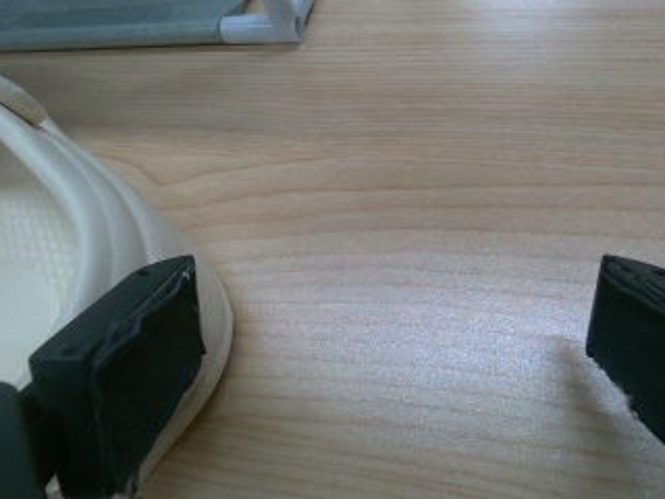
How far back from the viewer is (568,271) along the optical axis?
0.122 meters

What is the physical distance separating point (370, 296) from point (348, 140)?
6.2cm

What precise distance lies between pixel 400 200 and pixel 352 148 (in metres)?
0.029

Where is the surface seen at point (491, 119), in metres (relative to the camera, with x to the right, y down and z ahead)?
(0.055, -0.045, 0.153)

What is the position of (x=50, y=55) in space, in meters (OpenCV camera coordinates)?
(-0.143, -0.099, 0.236)

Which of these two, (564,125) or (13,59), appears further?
(13,59)

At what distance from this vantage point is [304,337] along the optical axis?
13.1 centimetres

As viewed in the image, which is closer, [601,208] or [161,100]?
[601,208]

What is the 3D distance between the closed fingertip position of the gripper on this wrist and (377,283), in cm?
2.2

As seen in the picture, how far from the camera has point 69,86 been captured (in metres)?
0.218

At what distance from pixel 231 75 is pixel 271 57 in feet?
0.062

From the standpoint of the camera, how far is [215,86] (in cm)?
19.4

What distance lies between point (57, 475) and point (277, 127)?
0.138 metres

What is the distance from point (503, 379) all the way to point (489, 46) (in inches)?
4.96

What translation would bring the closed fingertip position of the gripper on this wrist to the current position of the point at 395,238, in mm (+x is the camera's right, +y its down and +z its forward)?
(5, -10, 27)

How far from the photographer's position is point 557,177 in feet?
0.448

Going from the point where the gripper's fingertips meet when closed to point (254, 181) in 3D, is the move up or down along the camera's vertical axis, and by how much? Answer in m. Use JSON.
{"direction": "up", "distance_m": 0.031}

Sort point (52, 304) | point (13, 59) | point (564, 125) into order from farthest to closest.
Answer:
point (13, 59)
point (564, 125)
point (52, 304)

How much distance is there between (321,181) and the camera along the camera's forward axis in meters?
0.157

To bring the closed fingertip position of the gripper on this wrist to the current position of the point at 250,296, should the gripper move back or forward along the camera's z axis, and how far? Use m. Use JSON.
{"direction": "forward", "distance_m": 0.030}

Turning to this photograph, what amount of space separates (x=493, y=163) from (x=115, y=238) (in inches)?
4.40

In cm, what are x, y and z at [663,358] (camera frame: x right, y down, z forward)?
(5.4, 1.8, 7.0)

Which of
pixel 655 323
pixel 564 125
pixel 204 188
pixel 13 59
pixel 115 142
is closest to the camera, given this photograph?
pixel 655 323

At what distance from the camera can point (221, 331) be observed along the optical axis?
12.3 centimetres

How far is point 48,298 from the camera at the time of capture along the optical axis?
0.119 m

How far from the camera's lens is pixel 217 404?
0.127 m

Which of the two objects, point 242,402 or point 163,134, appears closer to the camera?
point 242,402
